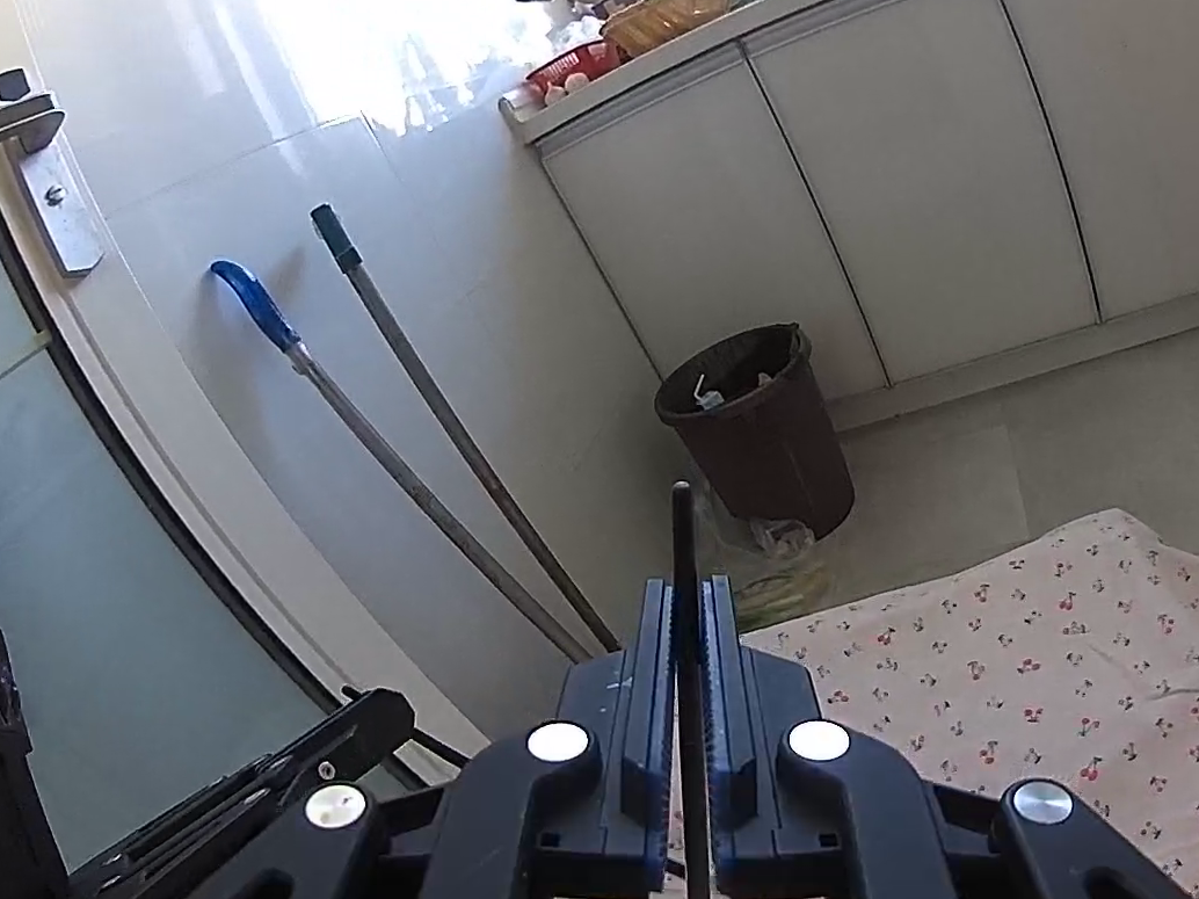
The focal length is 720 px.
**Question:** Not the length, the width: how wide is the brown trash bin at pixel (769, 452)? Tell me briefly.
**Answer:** Close to 215 millimetres.

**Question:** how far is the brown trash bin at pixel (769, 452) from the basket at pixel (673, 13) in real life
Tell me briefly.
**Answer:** ~750 millimetres

